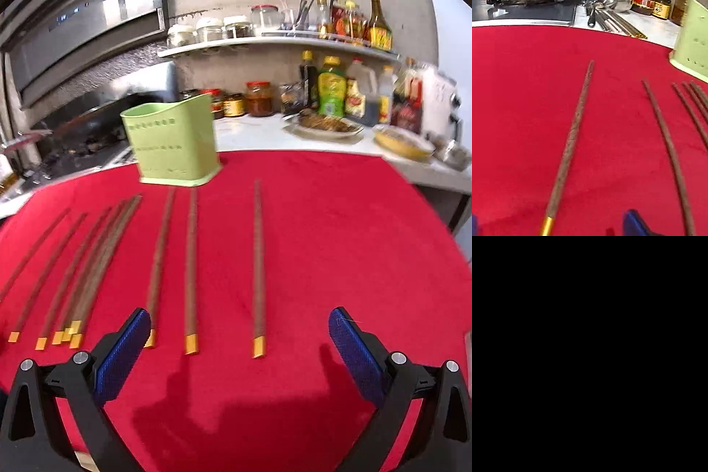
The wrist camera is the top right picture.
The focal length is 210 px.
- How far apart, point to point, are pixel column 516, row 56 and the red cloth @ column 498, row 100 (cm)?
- 10.9 centimetres.
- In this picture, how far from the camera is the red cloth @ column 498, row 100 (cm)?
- 21.2 centimetres.
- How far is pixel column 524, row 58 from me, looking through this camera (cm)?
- 28.8 centimetres.
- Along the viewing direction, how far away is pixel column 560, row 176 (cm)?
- 15.2 centimetres.
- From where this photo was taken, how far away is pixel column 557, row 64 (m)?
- 0.285 metres.
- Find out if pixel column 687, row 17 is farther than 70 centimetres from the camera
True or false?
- False.
